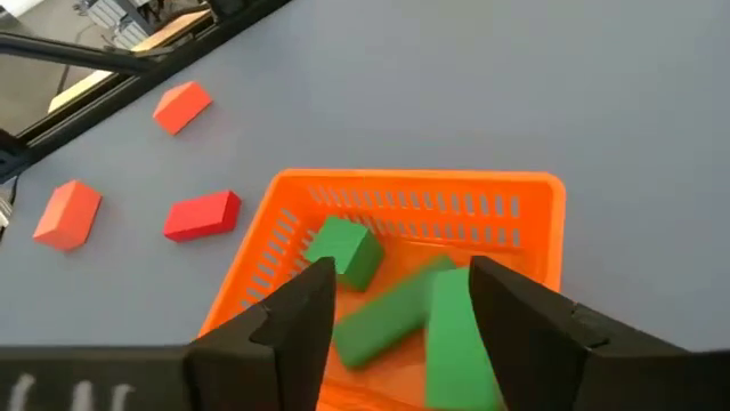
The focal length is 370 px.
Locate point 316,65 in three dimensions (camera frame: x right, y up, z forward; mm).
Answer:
(-50, 141, 367)

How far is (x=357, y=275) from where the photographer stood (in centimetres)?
19.8

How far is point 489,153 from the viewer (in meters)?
0.232

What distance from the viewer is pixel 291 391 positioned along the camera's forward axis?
2.54 inches

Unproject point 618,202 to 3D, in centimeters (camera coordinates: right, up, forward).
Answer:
(12.9, 0.2, 18.6)

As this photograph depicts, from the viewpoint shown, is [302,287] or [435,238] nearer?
[302,287]

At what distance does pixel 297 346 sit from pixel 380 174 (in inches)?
4.93

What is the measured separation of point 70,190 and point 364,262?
0.328 meters

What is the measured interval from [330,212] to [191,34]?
0.389 m

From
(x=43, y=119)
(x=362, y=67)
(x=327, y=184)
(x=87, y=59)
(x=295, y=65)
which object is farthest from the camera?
(x=43, y=119)

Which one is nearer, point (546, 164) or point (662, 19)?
point (546, 164)

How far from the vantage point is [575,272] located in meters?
0.176

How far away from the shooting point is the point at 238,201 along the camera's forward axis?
0.292 m

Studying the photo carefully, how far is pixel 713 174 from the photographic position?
6.99 inches

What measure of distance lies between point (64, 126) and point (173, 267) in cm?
35.4

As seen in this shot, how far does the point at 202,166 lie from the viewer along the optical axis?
342 millimetres

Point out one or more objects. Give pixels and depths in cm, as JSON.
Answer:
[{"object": "orange plastic lattice-walled tray", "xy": [536, 217], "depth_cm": 16.1}]

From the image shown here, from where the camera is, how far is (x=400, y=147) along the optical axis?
263 millimetres
